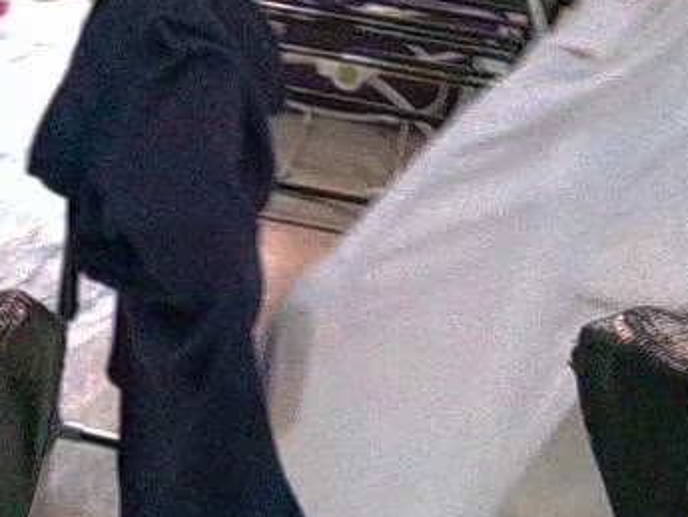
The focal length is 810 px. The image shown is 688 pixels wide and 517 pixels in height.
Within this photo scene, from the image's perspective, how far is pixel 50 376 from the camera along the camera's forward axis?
97 mm

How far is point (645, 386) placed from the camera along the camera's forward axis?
9.0 centimetres

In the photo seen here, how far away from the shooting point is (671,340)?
9.1cm

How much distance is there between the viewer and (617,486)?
0.315 feet

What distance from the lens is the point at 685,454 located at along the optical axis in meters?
0.083
